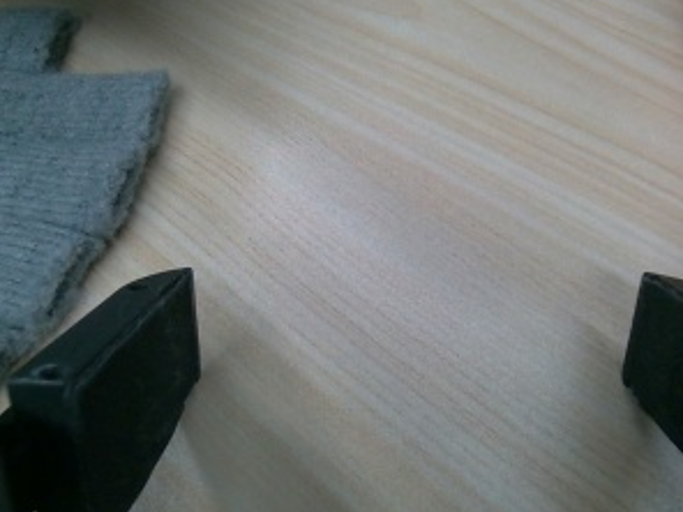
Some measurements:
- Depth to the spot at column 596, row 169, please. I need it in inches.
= 4.8
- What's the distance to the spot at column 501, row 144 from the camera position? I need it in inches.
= 5.0
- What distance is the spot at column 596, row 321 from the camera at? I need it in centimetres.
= 10.4
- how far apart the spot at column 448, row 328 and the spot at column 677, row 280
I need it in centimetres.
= 4.2
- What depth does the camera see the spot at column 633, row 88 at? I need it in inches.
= 5.3
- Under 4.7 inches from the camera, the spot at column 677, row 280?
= yep
